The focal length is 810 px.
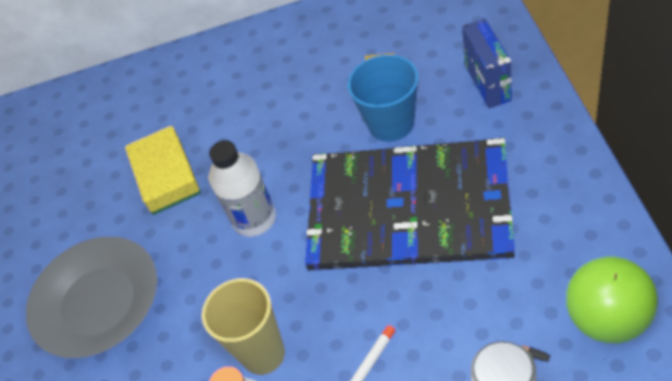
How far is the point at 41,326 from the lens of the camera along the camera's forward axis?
91.0 centimetres

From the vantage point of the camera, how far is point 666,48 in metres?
1.201

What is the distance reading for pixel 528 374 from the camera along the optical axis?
2.121 feet

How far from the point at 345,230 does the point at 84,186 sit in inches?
14.45

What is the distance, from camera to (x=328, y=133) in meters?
1.022

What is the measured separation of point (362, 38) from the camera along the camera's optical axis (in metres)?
1.113

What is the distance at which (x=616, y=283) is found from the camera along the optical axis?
0.741 metres

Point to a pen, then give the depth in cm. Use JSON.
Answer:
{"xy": [359, 375], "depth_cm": 80.6}

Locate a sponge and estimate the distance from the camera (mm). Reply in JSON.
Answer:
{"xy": [162, 171], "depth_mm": 996}

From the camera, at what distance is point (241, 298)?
2.663ft

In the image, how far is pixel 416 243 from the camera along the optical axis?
88.3 cm

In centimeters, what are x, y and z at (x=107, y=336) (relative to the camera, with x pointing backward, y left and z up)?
(-89.0, 25.5, -16.3)

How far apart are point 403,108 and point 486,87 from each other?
0.109 meters

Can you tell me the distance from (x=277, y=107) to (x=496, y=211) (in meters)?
0.336

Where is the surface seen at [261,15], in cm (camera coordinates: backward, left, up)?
(-118.1, 10.7, 25.3)

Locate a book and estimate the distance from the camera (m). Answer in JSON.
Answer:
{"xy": [410, 207], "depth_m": 0.913}
